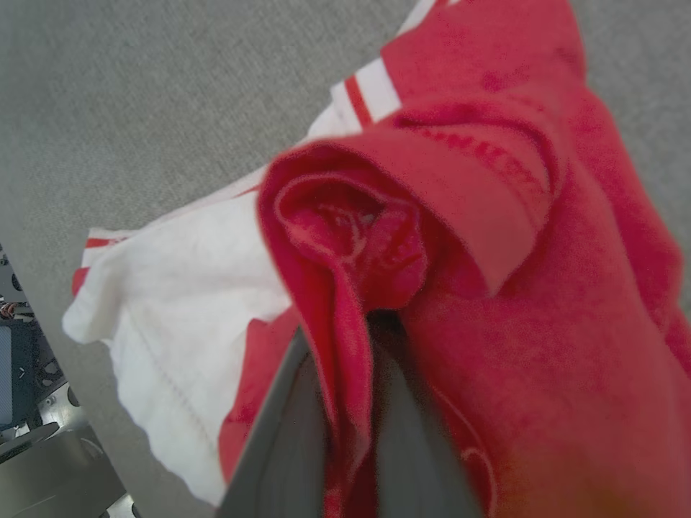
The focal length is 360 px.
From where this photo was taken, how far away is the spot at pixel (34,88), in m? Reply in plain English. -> Looking through the camera, the spot at pixel (34,88) is about 0.144 m away.
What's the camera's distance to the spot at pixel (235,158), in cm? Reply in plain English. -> From where the picture was taken, the spot at pixel (235,158) is about 12.2 cm away.
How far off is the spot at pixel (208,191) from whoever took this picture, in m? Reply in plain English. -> Relative to the camera, the spot at pixel (208,191) sits at a depth of 0.125 m.
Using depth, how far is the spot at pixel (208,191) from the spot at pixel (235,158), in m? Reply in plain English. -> The spot at pixel (208,191) and the spot at pixel (235,158) are 0.015 m apart.
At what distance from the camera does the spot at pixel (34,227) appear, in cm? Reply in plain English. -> The camera is separated from the spot at pixel (34,227) by 14.9 cm.
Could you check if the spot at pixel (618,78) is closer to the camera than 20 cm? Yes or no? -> Yes.
